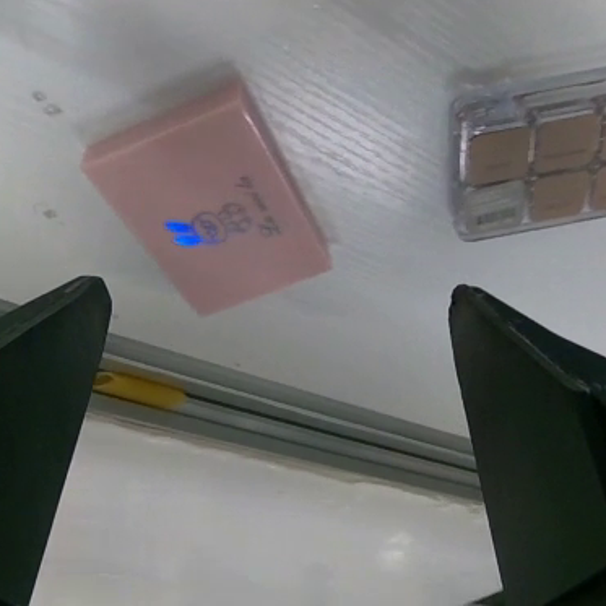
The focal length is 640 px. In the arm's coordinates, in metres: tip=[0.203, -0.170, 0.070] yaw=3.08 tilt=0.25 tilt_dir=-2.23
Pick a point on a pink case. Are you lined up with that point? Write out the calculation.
Pink case: pixel (207, 212)
Going straight down, the gripper lands at: (256, 169)
Offset right in the picture ≈ -0.016 m
Offset up in the picture ≈ -0.015 m
Picture right, in the arm's axes = (cos(yaw), sin(yaw)) = (cos(3.08), sin(3.08)) = (-0.998, 0.062)
Picture up, in the arm's axes = (-sin(yaw), cos(yaw)) = (-0.062, -0.998)
Move = offset right × picture right + offset up × picture up = -0.016 × (-0.998, 0.062) + (-0.015) × (-0.062, -0.998) = (0.017, 0.014) m
Target = tip + move = (0.203, -0.170) + (0.017, 0.014) = (0.220, -0.156) m
Distance to move = √(0.017² + 0.014²) = 0.022 m
Lined up (within 0.02 m)? 0.022 ≥ 0.02, so no
